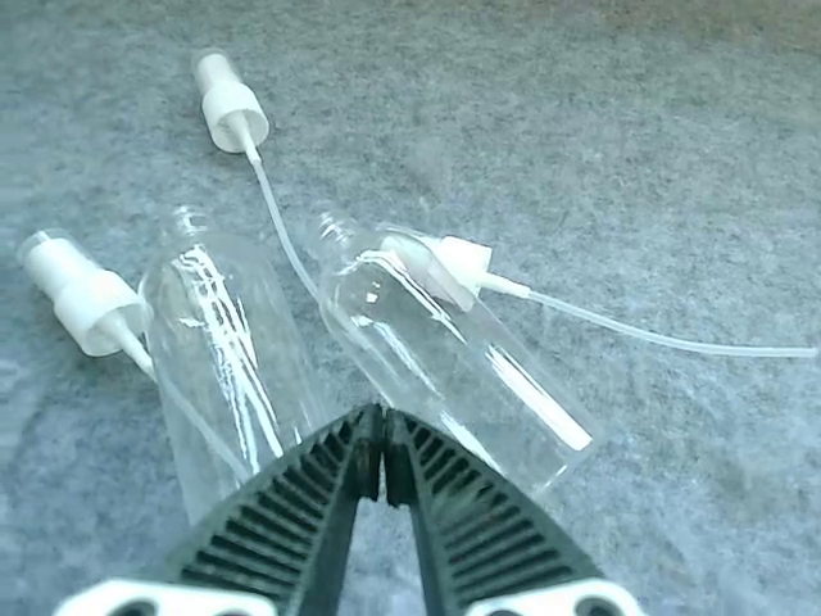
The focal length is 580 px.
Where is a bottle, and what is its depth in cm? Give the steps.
Pixel: (443, 359)
Endpoints: (321, 233), (555, 477)
Size in the image = √((555 − 321)² + (477 − 233)²) = 338 px
Real size ≈ 12.0 cm
Depth = focal length × real size / size in the image = 580 × 12.0 / 338 = 20.6 cm
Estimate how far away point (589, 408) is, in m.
0.194
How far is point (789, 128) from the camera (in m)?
0.285
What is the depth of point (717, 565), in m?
0.172
